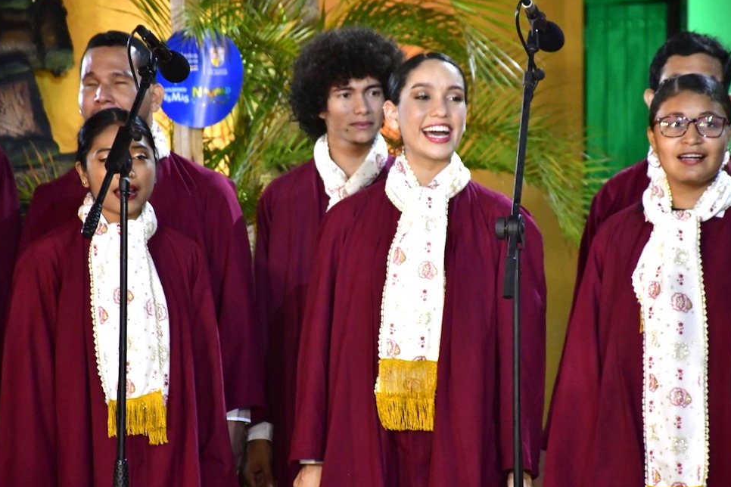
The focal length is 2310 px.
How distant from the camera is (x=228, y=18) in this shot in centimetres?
1096

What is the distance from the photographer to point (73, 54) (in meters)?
13.0

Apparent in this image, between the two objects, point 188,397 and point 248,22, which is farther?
point 248,22

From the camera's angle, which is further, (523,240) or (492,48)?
(492,48)

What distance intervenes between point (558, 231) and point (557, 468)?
22.6 ft

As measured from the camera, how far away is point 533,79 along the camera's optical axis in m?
5.83

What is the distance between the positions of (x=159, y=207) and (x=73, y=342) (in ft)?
4.00

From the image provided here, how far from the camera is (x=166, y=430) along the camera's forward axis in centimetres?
701

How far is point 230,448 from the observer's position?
7372 mm

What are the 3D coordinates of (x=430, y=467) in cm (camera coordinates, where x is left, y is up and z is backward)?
(-19, -66, -680)

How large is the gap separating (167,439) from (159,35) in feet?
16.1

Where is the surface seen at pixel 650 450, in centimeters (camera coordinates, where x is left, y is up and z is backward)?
(-80, -58, -652)

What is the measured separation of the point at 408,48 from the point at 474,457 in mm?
5754

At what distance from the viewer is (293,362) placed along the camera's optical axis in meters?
8.47

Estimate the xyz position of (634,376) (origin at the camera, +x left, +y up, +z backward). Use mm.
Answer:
(-775, -383, -6648)

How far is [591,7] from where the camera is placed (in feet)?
44.2

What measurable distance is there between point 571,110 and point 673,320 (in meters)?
6.91

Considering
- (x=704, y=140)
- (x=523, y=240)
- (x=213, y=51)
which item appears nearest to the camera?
(x=523, y=240)

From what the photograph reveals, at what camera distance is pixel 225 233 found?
8232 mm

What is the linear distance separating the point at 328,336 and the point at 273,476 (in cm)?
136

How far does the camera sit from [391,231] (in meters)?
7.27

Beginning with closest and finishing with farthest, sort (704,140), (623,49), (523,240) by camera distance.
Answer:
(523,240) < (704,140) < (623,49)
